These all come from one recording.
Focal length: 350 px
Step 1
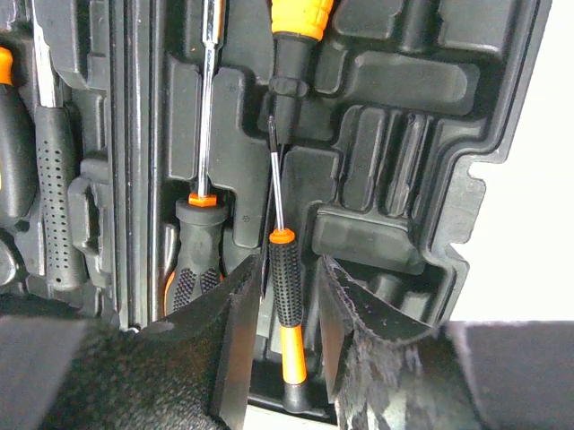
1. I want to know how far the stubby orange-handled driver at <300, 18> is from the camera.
About 0.129 m.
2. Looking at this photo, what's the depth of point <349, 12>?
About 0.130 m.
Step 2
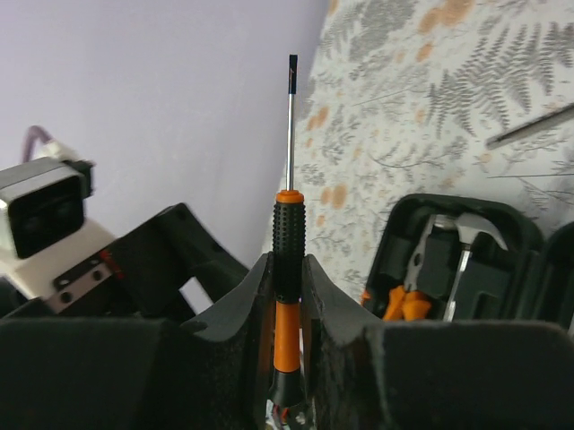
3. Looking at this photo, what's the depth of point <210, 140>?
About 0.720 m.
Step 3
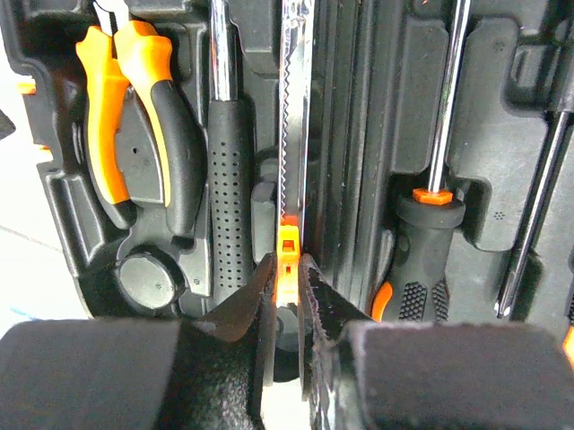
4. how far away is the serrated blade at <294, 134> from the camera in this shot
About 0.129 m.
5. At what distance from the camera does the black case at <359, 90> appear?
About 0.125 m.
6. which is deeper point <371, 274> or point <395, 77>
Point <371, 274>.
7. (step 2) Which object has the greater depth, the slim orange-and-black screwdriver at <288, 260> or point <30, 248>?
Point <30, 248>.
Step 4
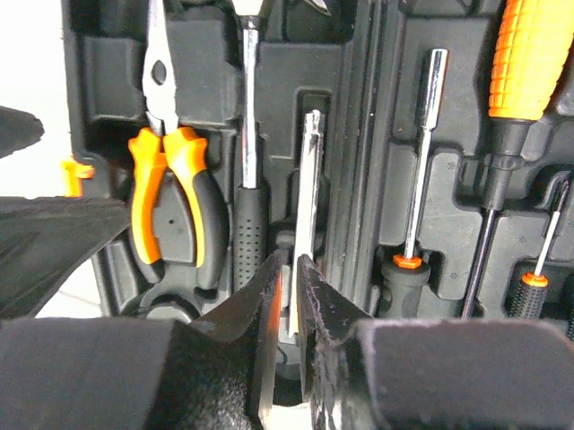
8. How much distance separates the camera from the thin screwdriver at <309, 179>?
About 0.176 m.
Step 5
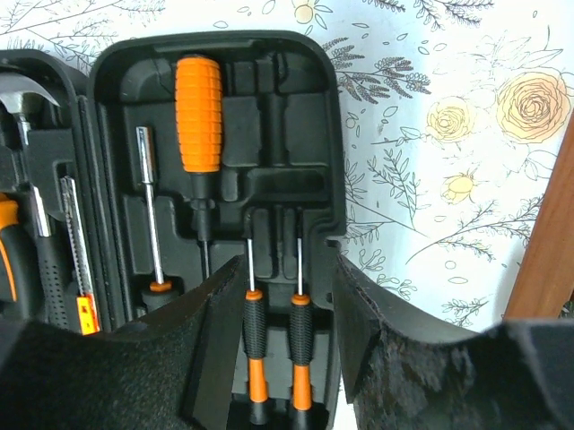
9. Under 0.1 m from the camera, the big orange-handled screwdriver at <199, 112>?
No.
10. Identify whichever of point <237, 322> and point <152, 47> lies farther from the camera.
Point <152, 47>.
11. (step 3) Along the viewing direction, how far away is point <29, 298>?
About 0.262 m.
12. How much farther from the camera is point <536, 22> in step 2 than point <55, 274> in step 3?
0.040 m.
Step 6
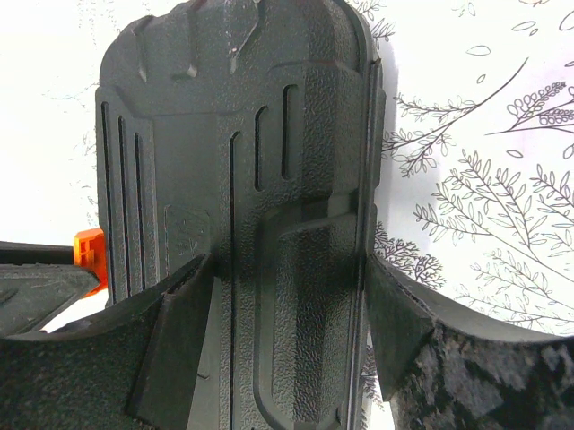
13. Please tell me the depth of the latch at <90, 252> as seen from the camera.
About 0.191 m.
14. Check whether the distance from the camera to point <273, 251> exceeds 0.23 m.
No.
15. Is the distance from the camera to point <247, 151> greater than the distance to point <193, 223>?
No.
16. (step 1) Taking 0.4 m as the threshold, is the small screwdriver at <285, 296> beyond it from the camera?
No.
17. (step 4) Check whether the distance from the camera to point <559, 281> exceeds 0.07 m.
Yes.
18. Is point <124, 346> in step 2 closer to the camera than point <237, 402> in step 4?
Yes.
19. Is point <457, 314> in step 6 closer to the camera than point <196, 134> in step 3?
Yes.
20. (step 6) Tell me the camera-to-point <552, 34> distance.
About 0.129 m.
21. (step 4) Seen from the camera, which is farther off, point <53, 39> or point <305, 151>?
Point <53, 39>.
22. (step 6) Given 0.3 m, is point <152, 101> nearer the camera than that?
Yes.
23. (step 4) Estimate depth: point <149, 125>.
About 0.189 m.
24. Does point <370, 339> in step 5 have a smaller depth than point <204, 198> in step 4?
Yes.
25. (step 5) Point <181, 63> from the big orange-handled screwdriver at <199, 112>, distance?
About 0.027 m.
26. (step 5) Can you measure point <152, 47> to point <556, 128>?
About 0.220 m.
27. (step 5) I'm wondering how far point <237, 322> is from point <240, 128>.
About 0.109 m.
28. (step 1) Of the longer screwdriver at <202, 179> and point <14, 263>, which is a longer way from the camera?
Point <14, 263>.
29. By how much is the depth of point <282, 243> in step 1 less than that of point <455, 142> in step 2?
0.184 m.
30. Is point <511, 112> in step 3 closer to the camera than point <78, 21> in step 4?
Yes.
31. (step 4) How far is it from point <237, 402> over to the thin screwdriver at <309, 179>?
About 0.133 m.
